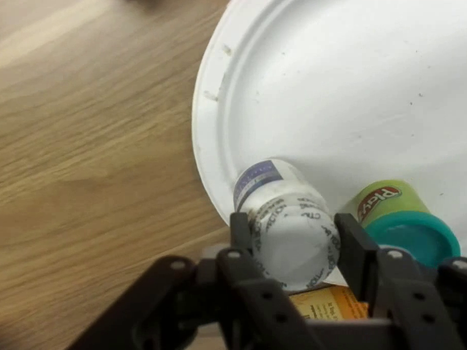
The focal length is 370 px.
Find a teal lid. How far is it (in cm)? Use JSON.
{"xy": [410, 230], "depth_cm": 20.1}
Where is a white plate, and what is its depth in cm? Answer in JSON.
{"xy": [373, 90], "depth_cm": 22.6}
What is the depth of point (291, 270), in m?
0.159
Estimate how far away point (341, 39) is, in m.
0.216
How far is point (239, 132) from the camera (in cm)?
23.0
